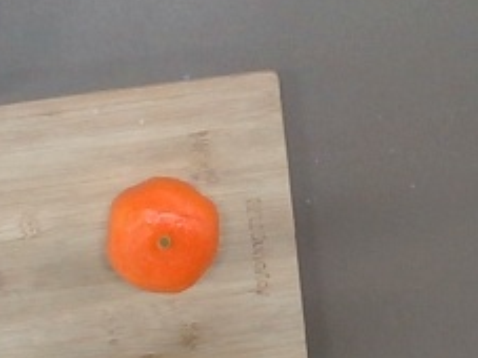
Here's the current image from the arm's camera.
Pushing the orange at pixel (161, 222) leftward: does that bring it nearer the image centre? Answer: no
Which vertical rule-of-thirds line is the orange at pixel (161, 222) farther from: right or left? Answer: right
